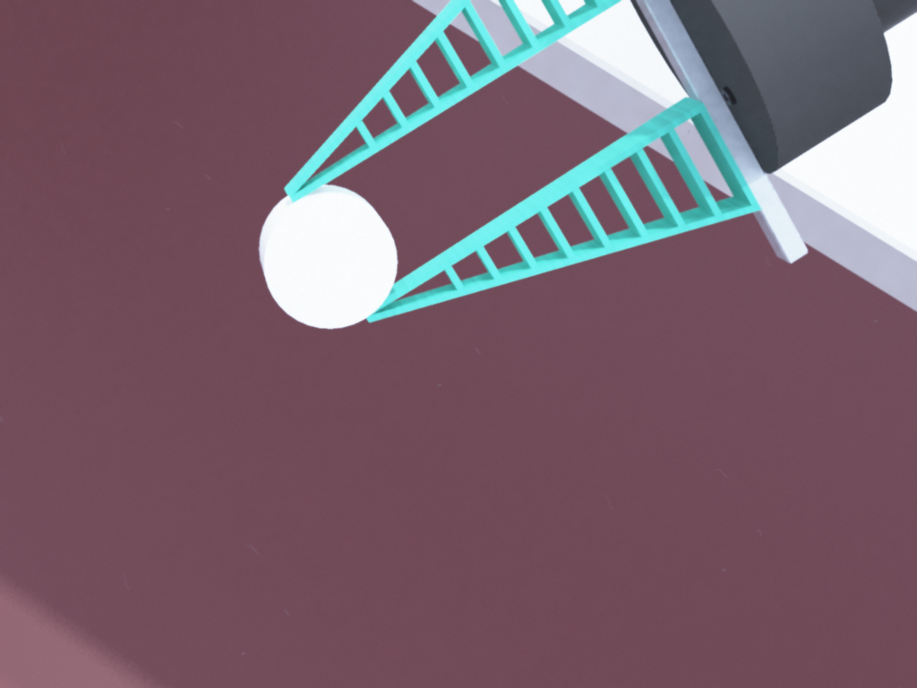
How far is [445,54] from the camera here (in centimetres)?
44.3

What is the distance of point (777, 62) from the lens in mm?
415

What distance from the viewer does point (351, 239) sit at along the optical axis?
17.31 inches

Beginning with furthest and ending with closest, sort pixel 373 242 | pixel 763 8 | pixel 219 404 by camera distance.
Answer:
pixel 219 404 → pixel 373 242 → pixel 763 8

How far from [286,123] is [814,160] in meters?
0.756

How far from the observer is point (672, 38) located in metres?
0.447

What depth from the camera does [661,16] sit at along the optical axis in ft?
1.460

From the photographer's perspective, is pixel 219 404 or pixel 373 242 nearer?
pixel 373 242

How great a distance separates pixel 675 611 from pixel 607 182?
0.793m

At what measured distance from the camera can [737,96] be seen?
0.439m

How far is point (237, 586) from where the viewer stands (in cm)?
117.9

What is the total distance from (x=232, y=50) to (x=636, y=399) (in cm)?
39.8

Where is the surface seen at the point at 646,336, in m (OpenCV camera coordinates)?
(0.134, -0.005, 1.295)

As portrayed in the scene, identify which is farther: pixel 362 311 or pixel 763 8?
pixel 362 311

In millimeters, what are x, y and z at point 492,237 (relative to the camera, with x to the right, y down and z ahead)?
(8, -26, 451)

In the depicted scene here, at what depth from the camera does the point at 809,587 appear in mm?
1230

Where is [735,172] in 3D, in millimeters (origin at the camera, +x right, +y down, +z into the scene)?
(69, -43, 454)

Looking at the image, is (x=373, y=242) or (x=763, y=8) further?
(x=373, y=242)

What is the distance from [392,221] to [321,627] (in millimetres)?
305

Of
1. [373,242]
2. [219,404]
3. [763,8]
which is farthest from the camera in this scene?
[219,404]

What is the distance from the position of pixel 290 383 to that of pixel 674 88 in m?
0.654

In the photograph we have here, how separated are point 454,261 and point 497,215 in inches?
34.40

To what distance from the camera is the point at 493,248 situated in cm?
130.9
